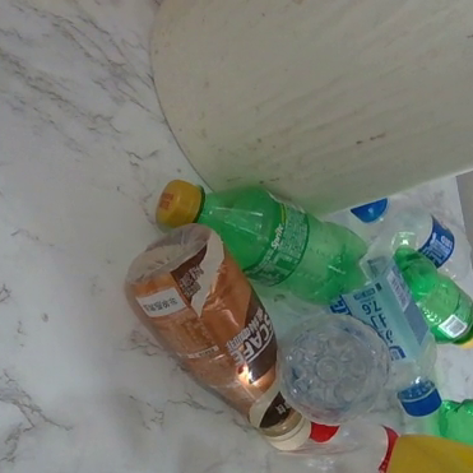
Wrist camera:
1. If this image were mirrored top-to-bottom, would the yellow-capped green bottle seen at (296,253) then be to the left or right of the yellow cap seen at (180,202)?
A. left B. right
B
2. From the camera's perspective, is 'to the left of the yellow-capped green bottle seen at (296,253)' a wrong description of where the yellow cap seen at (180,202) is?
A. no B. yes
A
